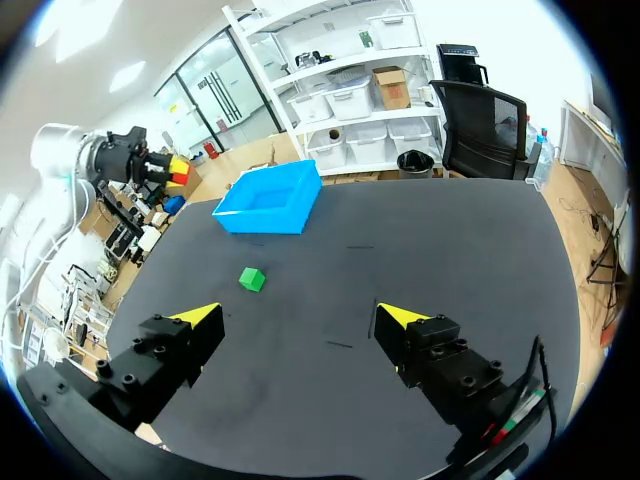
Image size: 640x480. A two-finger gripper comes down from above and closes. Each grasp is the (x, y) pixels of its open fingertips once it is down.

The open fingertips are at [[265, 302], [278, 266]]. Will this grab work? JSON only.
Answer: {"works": false, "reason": "misses"}

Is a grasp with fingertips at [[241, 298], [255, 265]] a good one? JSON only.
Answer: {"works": true}

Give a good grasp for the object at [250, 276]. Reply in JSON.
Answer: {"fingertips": [[244, 300], [266, 264]]}

